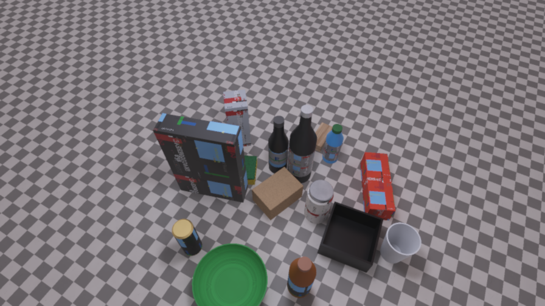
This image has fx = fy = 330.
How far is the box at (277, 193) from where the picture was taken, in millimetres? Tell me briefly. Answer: Measured from the camera, the box at (277, 193) is 934 mm away.
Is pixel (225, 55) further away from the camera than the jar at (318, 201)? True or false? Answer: true
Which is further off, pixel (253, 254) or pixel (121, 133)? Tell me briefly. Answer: Seen from the camera, of pixel (253, 254) and pixel (121, 133) the further one is pixel (121, 133).
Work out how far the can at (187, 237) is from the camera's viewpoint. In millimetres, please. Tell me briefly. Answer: Seen from the camera, the can at (187, 237) lies at a depth of 793 mm.
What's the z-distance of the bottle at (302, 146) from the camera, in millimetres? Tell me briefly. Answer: The bottle at (302, 146) appears at a camera distance of 876 mm.
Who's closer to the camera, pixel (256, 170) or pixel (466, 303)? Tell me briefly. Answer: Of pixel (256, 170) and pixel (466, 303), the shallower in depth is pixel (466, 303).
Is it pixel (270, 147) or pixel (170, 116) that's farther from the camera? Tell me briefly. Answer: Of the two, pixel (270, 147) and pixel (170, 116), the farther is pixel (270, 147).
